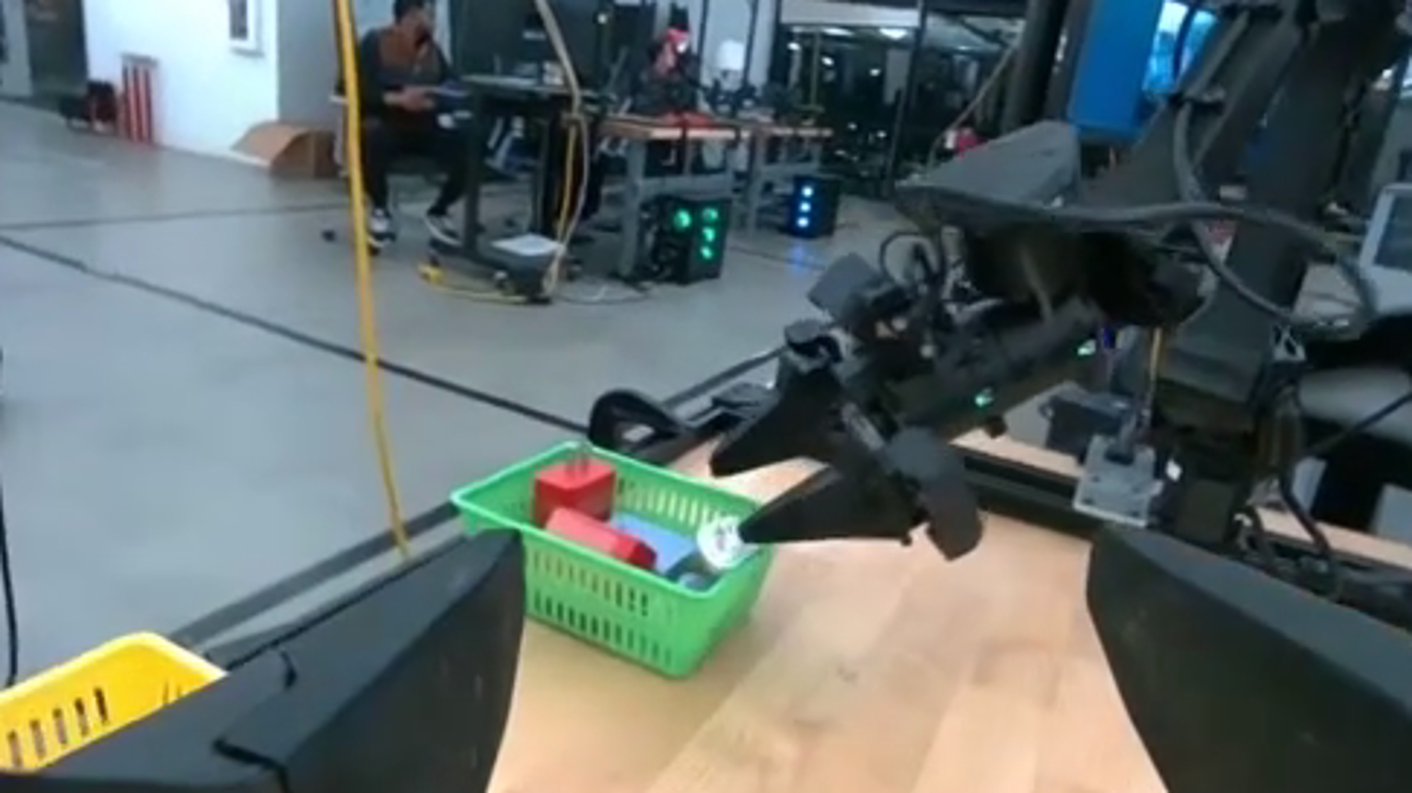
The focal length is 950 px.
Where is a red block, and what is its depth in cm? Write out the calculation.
Pixel: (570, 483)
Endpoints: (535, 492), (610, 488)
Size in the image = sqrt((610 - 535)^2 + (492 - 488)^2) = 75 px
Actual size ≈ 4.3 cm
Depth = focal length * actual size / size in the image = 950 * 4.3 / 75 = 54.5 cm
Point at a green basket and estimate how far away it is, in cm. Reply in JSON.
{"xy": [655, 620], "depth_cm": 45.1}
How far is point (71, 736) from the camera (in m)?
0.322
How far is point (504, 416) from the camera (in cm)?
306.1
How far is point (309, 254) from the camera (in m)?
4.716
